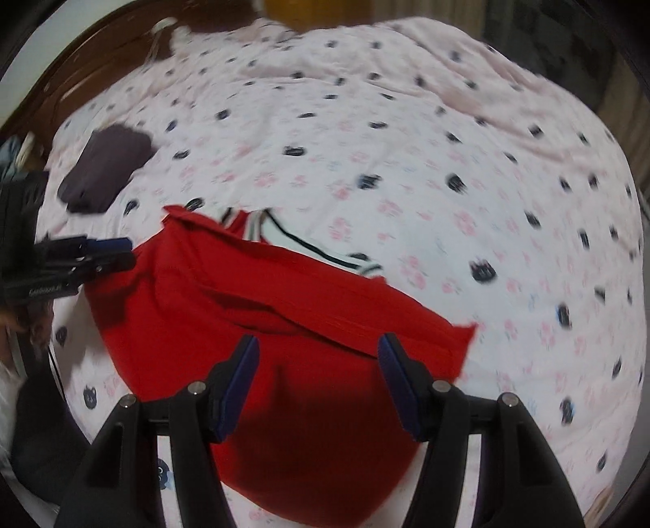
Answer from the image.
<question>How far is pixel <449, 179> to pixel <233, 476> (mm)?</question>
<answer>389</answer>
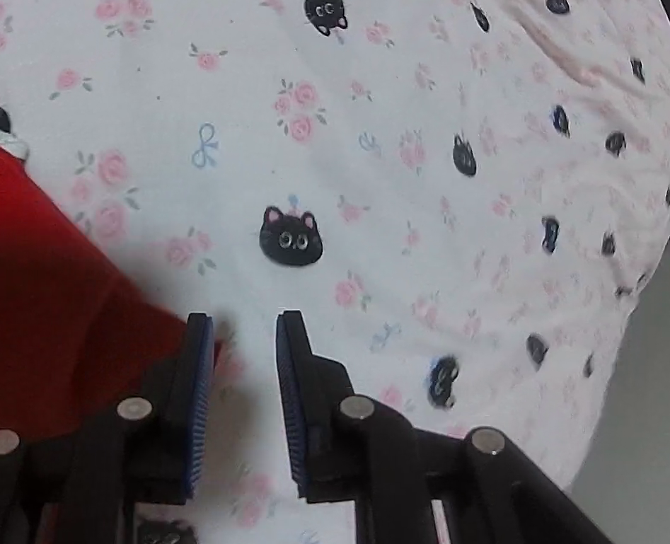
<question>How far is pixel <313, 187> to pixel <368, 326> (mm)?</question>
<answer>73</answer>
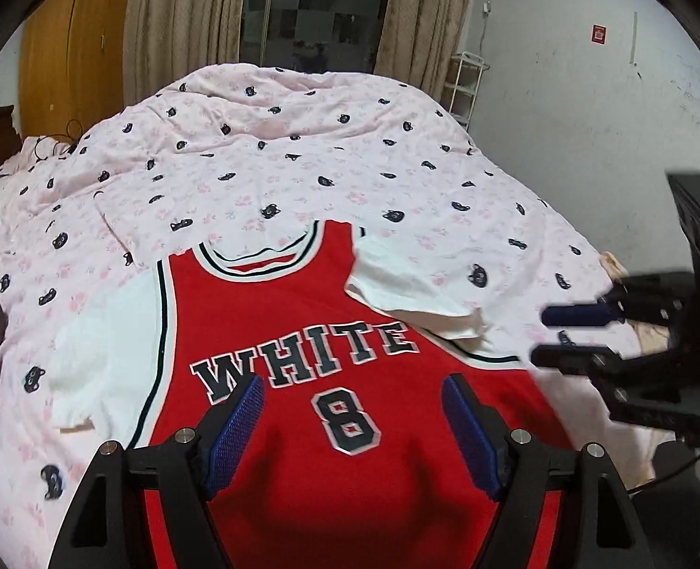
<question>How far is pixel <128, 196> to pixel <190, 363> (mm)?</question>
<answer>427</answer>
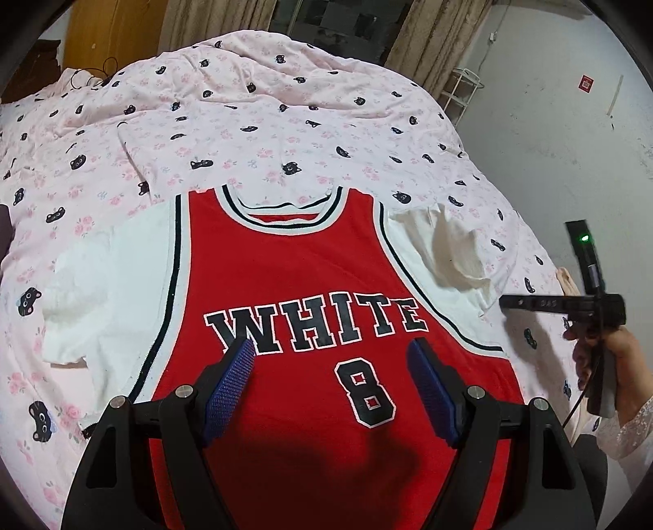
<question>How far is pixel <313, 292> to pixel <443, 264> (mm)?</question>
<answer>152</answer>
